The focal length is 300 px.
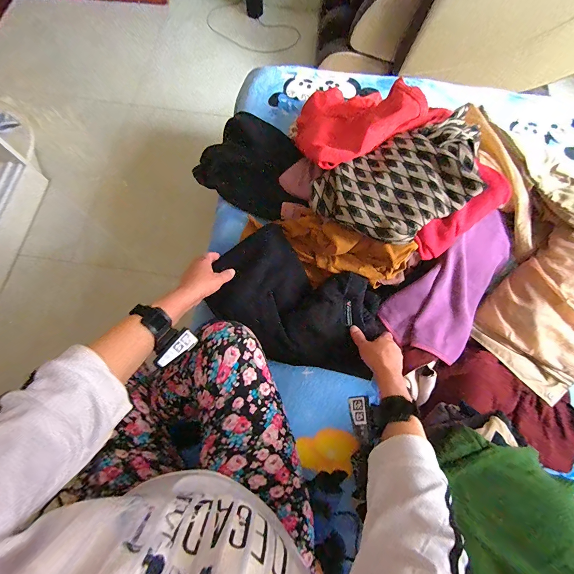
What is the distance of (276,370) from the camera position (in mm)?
598

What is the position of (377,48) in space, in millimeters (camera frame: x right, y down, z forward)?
(362, -954, 1185)

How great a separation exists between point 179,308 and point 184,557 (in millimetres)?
304

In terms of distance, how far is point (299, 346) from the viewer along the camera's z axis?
604mm

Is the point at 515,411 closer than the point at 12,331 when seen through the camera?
Yes

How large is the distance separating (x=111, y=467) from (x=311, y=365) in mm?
378

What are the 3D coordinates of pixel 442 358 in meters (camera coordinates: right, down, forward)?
(0.297, 0.136, 0.565)

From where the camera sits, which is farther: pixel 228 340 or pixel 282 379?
pixel 282 379

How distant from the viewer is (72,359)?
349 mm

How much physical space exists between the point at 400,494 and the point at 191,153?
1619mm

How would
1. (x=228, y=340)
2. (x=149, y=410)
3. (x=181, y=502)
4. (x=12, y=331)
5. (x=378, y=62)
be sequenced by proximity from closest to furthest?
(x=181, y=502) → (x=228, y=340) → (x=149, y=410) → (x=12, y=331) → (x=378, y=62)

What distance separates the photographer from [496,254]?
599 millimetres

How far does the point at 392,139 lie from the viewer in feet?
1.879

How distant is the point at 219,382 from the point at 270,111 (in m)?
0.704

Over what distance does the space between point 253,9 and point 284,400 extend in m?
1.953

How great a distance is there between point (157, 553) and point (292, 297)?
450mm

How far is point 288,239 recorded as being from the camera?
648 mm

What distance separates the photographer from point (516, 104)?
2.644 feet

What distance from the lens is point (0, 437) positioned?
0.252m

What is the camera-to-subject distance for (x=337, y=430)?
0.569 meters

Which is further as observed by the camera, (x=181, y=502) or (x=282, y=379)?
(x=282, y=379)

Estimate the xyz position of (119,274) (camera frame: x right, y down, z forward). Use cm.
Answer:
(-77.7, -5.9, 137.6)

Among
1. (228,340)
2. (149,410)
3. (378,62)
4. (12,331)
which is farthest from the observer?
(378,62)
